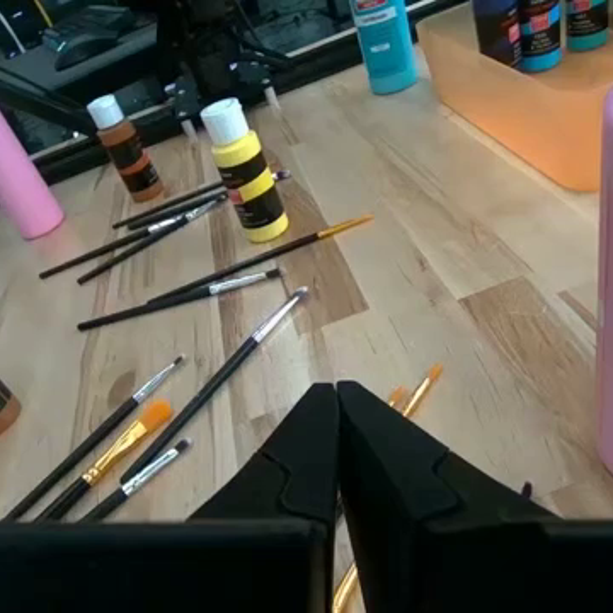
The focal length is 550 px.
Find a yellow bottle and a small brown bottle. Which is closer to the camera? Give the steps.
Yellow bottle: pixel (235, 143), depth ≈ 36.7 cm
Small brown bottle: pixel (118, 135), depth ≈ 51.1 cm
Compare the depths: 36.7 < 51.1
Closer to the camera: yellow bottle
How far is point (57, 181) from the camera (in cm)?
69.6
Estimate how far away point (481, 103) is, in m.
0.417
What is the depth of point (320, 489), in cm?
6.4
